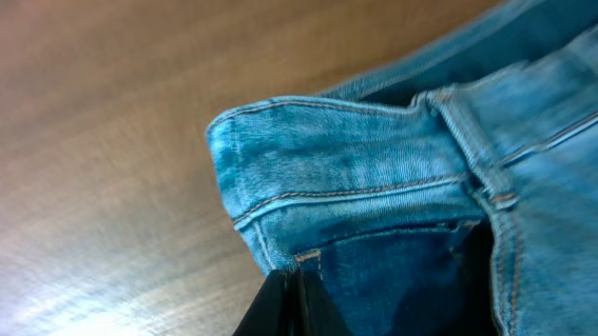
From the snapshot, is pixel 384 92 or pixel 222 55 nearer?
pixel 384 92

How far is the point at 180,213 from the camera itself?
7.52 inches

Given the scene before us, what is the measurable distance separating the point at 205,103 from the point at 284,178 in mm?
73

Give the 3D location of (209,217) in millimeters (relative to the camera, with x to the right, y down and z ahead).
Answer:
(-50, 27, 188)

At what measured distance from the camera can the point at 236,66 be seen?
202 mm

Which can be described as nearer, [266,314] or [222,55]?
[266,314]

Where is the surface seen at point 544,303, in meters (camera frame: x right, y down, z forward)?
(0.112, 0.062, 0.159)

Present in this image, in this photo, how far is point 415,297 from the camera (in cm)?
16.5

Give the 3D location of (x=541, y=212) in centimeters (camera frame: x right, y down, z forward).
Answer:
(11.5, 2.1, 16.4)

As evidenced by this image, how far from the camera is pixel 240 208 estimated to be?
0.572 feet

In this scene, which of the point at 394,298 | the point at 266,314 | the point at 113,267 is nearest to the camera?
the point at 266,314

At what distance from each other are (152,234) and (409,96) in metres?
0.159

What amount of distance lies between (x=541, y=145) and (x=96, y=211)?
0.240m

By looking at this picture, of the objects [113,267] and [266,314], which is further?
[113,267]

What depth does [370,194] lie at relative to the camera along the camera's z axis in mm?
167

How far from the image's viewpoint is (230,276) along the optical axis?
7.15 inches

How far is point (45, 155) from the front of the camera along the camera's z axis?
0.208m

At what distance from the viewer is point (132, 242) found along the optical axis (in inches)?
7.54

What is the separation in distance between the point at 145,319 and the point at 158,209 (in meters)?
0.060

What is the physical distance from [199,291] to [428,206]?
0.126m

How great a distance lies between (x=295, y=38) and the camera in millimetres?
200

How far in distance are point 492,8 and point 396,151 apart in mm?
100

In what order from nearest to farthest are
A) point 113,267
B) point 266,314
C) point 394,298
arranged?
point 266,314, point 394,298, point 113,267
